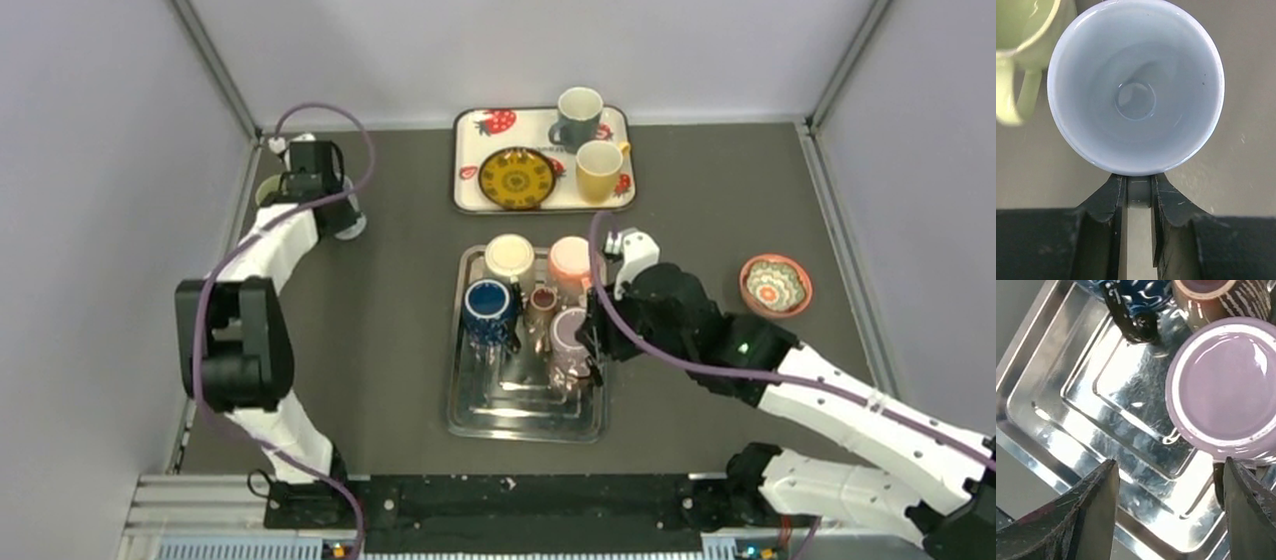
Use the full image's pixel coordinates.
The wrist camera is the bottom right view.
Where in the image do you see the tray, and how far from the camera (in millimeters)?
(1055, 433), 362 millimeters

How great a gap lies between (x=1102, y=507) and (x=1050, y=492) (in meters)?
0.259

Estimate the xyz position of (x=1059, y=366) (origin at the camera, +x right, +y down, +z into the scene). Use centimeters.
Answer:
(-6.8, -4.8, 36.3)

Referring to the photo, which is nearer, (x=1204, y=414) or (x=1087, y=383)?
(x=1204, y=414)

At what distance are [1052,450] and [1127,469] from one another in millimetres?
73

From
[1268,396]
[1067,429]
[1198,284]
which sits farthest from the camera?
[1067,429]

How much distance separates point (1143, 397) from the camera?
0.332 m

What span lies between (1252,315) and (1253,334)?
0.042 meters

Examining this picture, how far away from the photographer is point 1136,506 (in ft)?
1.091

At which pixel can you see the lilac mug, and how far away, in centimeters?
(1240, 386), 21.7 centimeters

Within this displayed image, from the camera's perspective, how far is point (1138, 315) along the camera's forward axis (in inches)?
12.51

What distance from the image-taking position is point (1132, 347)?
0.337 meters

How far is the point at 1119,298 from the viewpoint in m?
0.274

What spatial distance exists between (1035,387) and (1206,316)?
18.9cm

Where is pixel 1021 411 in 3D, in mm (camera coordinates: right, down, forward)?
(-104, -8, 376)

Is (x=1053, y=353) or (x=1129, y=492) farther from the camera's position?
(x=1053, y=353)

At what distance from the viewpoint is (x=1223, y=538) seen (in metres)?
0.299

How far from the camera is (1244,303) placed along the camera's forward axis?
0.772 ft

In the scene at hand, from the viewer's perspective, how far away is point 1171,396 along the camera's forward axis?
233 millimetres
